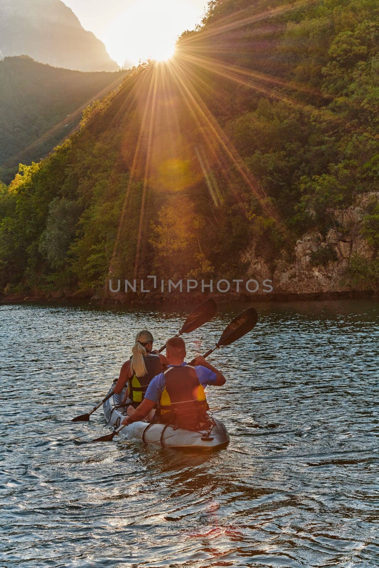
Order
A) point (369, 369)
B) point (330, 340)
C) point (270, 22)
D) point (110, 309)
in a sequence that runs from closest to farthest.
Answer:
point (369, 369) → point (330, 340) → point (110, 309) → point (270, 22)

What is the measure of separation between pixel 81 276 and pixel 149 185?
14677 millimetres

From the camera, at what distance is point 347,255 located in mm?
43688

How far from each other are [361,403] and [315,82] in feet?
158

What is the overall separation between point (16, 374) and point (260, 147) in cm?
3921

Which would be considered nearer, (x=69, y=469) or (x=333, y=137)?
(x=69, y=469)

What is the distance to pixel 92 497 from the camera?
7484 mm

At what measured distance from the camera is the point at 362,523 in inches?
244

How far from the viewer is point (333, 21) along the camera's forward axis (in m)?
55.2

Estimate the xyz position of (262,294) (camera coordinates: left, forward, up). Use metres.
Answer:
(-6.14, 46.31, -0.91)

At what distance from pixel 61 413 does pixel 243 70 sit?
5768 cm

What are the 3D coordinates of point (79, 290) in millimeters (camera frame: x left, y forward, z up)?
(12777, 63500, -760)

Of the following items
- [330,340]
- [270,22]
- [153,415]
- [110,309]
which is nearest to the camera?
[153,415]

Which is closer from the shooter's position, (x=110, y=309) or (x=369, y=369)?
(x=369, y=369)

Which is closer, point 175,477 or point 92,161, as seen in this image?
point 175,477

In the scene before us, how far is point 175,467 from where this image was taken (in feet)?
28.3

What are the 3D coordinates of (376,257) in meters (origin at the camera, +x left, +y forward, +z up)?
(-14.30, 41.94, 2.05)

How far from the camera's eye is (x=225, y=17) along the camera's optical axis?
242ft

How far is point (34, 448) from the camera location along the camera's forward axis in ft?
32.4

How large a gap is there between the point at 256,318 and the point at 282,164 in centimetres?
3904

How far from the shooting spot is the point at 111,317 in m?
38.0

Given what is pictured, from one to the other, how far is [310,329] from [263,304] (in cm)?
1652

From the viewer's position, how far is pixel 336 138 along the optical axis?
48531 mm
